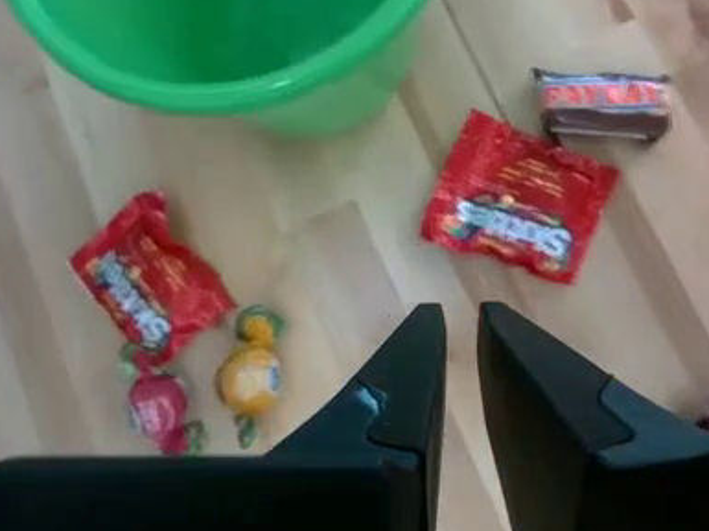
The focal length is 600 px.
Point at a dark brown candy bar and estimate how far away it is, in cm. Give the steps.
Position in the image: (606, 104)
Edge pixels: (541, 103), (669, 108)
Size in the image = √((669 - 541)² + (108 - 103)²) = 128 px
True size ≈ 6.1 cm
Distance from the camera = focal length × true size / size in the image = 600 × 6.1 / 128 = 28.6 cm
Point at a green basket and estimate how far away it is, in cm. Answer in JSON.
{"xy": [221, 8], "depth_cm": 31.9}
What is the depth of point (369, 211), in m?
0.314
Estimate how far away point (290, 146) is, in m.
0.323
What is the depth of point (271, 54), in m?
0.321
